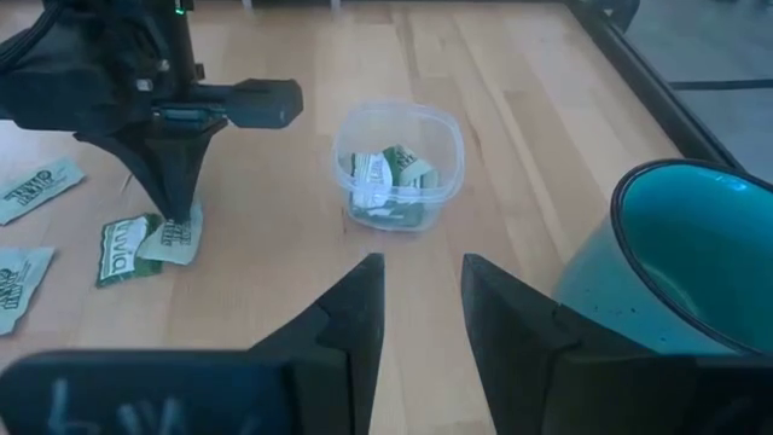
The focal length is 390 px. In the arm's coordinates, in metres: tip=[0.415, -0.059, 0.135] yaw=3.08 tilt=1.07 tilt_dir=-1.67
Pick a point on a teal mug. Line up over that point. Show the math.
Teal mug: pixel (658, 289)
Going straight down, the gripper lands at: (388, 416)
Offset right in the picture: about 0.112 m
Offset up in the picture: about 0.030 m
Picture right, in the arm's axes = (cos(yaw), sin(yaw)) = (cos(3.08), sin(3.08)) = (-0.998, 0.062)
Picture up, in the arm's axes = (-sin(yaw), cos(yaw)) = (-0.062, -0.998)
Move = offset right * picture right + offset up * picture up = 0.112 * (-0.998, 0.062) + 0.030 * (-0.062, -0.998) = (-0.114, -0.023) m
New position = tip + move = (0.415, -0.059) + (-0.114, -0.023) = (0.301, -0.082) m
Length of the move = sqrt((-0.114)^2 + (-0.023)^2) = 0.116 m
Lined up before the move (within 0.02 m)? 0.116 >= 0.02, so no
